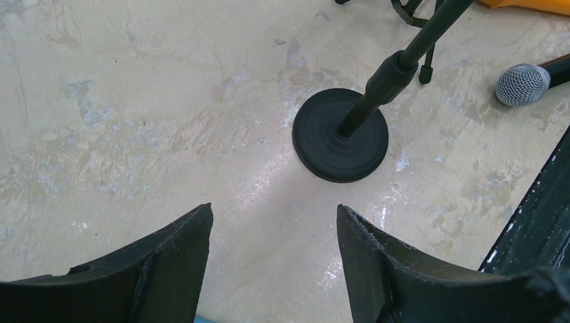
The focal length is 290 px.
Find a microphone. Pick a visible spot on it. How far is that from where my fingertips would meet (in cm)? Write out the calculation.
Where the fingertips would meet: pixel (273, 211), depth ≈ 14.8 cm
Microphone: pixel (527, 80), depth ≈ 33.1 cm
Forward = object depth − fingertip depth = 33.1 − 14.8 = 18.3 cm
Right of the fingertips ≈ 28.4 cm
Down from the fingertips ≈ -12.1 cm
Distance = √(forward² + right² + down²) = √(18.3² + 28.4² + (-12.1)²) = 35.9 cm
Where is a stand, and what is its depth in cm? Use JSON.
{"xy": [339, 124], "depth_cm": 31.8}
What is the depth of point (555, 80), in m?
0.358
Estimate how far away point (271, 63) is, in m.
0.345
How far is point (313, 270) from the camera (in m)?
0.297
